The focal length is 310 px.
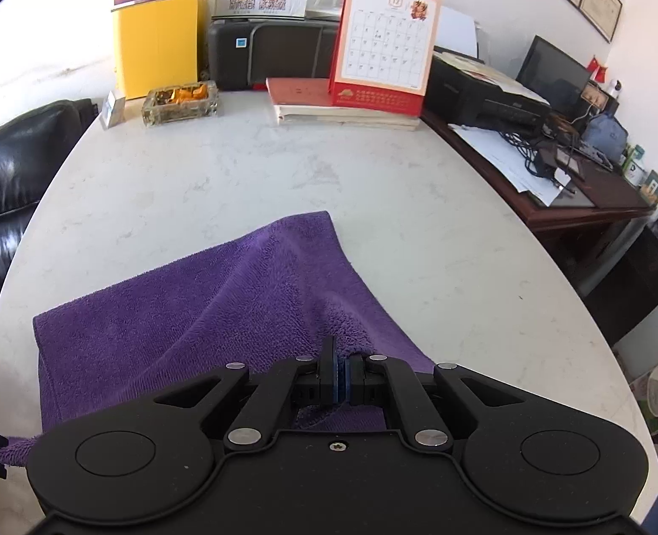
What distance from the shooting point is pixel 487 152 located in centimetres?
57.6

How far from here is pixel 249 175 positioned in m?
0.37

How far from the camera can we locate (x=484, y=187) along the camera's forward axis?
1.463 ft

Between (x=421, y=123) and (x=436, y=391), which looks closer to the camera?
(x=436, y=391)

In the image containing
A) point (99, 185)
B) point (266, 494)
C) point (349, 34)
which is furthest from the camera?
point (349, 34)

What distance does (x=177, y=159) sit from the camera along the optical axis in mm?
384

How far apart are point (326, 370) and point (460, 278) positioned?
252 mm

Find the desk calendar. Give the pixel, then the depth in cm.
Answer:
(385,47), 42.7 cm

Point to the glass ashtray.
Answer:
[180, 102]

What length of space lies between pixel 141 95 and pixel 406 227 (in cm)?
63.6

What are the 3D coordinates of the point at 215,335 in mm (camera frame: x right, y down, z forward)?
(-71, 42, 187)

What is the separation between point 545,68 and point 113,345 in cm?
144.8

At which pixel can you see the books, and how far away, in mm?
[341,110], 485 mm

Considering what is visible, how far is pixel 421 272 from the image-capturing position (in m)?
0.30

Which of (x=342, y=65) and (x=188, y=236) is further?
(x=342, y=65)

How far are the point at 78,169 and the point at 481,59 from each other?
44.28 inches

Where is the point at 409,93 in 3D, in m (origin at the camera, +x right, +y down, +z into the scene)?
(0.139, -0.304, 0.483)

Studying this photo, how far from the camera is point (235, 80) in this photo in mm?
555

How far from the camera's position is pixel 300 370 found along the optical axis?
93mm

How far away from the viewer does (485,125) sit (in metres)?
0.67
